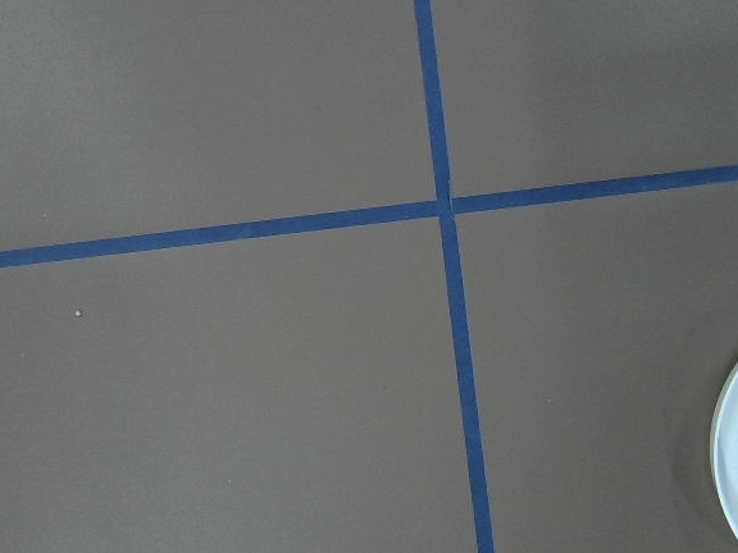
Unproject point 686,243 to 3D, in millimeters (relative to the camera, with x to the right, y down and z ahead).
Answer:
(197, -20, 367)

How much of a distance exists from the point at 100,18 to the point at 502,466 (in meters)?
0.378

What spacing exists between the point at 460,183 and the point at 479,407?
141 millimetres

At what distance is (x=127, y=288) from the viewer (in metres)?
0.376

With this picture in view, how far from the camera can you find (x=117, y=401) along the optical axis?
0.376 m

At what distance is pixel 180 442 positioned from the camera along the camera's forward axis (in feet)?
1.232

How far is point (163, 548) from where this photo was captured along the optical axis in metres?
0.376

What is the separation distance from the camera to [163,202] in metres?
0.375

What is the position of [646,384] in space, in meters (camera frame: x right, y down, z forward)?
(0.173, 0.068, 0.368)

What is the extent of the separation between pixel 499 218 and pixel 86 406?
28.6cm

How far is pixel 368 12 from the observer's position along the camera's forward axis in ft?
1.217

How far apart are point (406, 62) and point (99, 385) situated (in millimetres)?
281

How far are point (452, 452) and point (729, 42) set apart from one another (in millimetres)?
307

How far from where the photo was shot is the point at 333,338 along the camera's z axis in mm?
373

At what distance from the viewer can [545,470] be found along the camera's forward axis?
1.213ft

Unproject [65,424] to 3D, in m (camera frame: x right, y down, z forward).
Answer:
(-0.192, 0.094, 0.377)

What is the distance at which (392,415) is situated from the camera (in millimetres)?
372

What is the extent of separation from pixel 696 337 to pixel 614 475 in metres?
0.100
